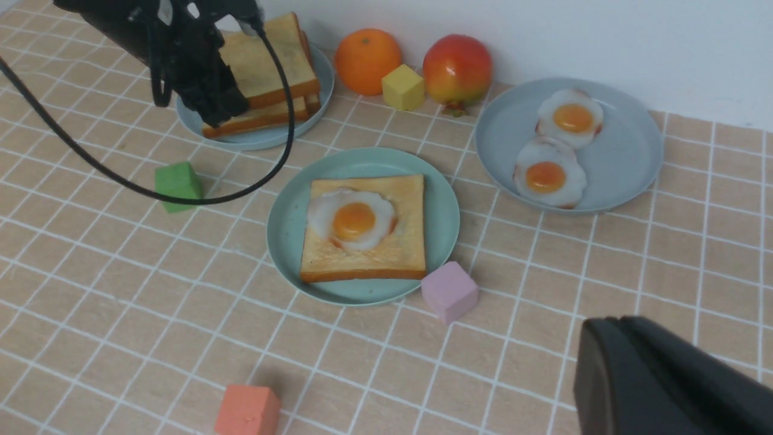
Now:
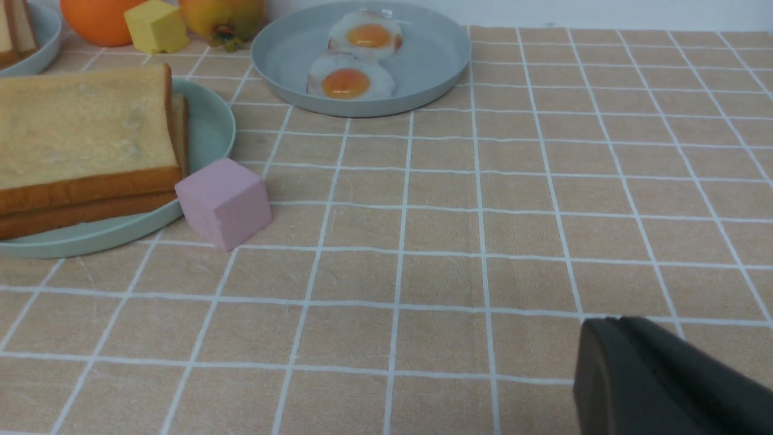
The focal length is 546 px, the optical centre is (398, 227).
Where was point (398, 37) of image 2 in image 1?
[599, 124]
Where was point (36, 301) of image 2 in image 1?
[333, 336]
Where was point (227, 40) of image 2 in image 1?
[455, 110]
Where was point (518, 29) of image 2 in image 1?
[715, 124]
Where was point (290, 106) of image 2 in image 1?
[498, 189]
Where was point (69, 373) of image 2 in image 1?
[354, 395]
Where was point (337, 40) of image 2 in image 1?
[545, 120]
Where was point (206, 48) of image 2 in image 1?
[438, 108]
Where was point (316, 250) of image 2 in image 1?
[505, 339]
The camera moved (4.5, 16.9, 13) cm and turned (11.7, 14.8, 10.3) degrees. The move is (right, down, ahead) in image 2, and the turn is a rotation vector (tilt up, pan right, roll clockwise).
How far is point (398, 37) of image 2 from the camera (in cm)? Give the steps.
Match in image 1: (599, 124)
Lens distortion: small
With the camera's turn undone = (599, 124) rotated by (-11.7, -14.8, -10.3) degrees = (437, 220)
Disparity in y = 220 − 37 = 183 px
Pixels from centre = 220 − 227 = -7 px
Depth = (focal length × move down − pixels from centre × move ahead) / disparity = (546 × 16.9 − (-7) × 13) / 183 = (9227.4 − (-91)) / 183 = 9318.4 / 183 = 50.9 cm
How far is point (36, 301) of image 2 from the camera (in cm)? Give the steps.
Match in image 1: (333, 336)
Lens distortion: small
With the camera's turn undone = (333, 336) rotated by (-11.7, -14.8, -10.3) degrees = (207, 496)
Disparity in y = 496 − 301 = 195 px
Pixels from centre = 496 − 227 = 269 px
Depth = (focal length × move down − pixels from centre × move ahead) / disparity = (546 × 16.9 − 269 × 13) / 195 = (9227.4 − 3497) / 195 = 5730.4 / 195 = 29.4 cm
